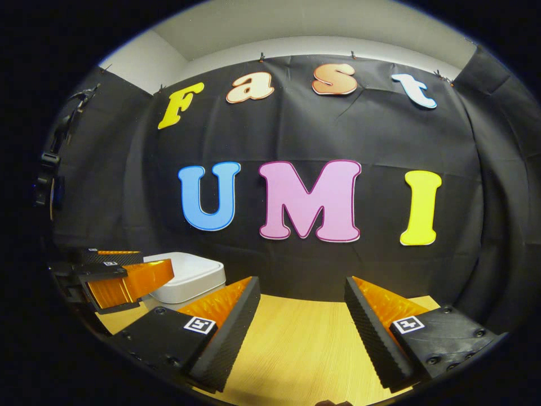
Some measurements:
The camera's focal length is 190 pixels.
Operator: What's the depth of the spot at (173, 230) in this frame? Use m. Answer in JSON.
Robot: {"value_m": 0.736}
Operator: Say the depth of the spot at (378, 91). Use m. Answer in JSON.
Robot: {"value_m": 0.544}
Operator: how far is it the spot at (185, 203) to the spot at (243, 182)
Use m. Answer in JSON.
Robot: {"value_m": 0.290}
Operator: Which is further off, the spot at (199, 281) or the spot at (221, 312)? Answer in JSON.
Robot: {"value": "spot at (199, 281)"}
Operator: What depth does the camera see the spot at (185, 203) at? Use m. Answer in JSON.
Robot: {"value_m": 0.740}
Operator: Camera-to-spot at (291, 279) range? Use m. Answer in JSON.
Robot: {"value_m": 0.665}
